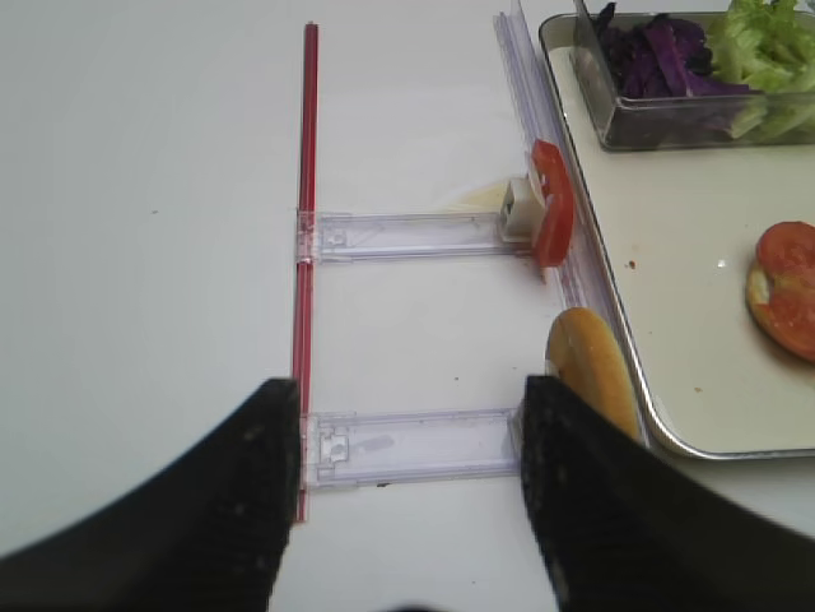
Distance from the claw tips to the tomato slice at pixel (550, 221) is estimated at 261 millimetres.
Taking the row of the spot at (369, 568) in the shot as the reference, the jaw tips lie above it.
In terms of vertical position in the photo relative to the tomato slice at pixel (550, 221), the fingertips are further down.
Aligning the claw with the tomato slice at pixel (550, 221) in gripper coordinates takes 83 millimetres right and 32 millimetres down.
